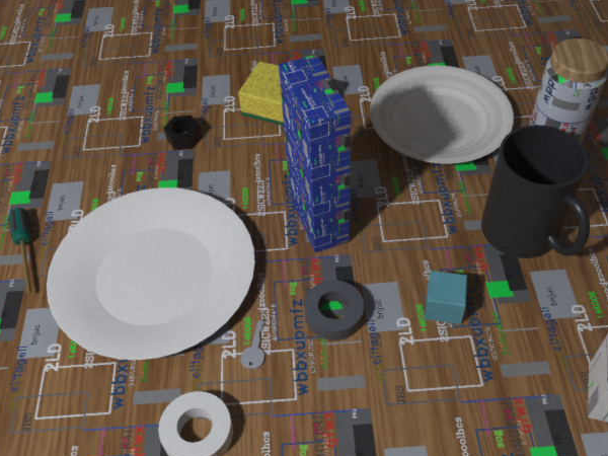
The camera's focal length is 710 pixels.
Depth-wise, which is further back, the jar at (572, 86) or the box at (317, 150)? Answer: The jar.
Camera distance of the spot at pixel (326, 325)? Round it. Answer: 68 cm.
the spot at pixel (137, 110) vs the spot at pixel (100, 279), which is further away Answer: The spot at pixel (137, 110).
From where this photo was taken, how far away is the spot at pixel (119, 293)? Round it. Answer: 73 cm.
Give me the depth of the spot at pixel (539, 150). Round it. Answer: 73 cm.
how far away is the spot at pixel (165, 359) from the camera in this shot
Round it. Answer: 69 cm.
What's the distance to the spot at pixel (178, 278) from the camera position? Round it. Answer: 74 cm.
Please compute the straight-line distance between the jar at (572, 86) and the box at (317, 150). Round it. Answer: 30 cm.
